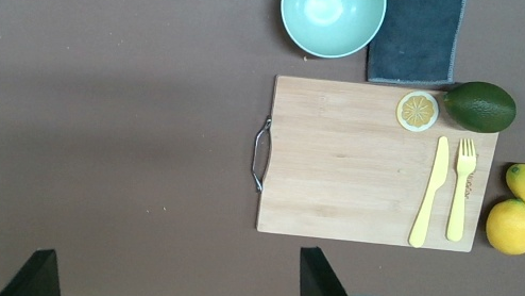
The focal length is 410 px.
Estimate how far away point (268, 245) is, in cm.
63.3
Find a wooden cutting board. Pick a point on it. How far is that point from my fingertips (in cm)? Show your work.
Where the fingertips would meet: at (180, 254), depth ≈ 16.4 cm
Wooden cutting board: at (348, 173), depth ≈ 60.1 cm
Forward = object depth - fingertip depth = 60.1 - 16.4 = 43.7 cm
Right of the fingertips ≈ 21.7 cm
Down from the fingertips ≈ 4.0 cm
Distance = sqrt(forward^2 + right^2 + down^2) = sqrt(43.7^2 + 21.7^2 + 4.0^2) = 49.0 cm
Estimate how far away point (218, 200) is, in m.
0.622
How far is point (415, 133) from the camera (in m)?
0.589
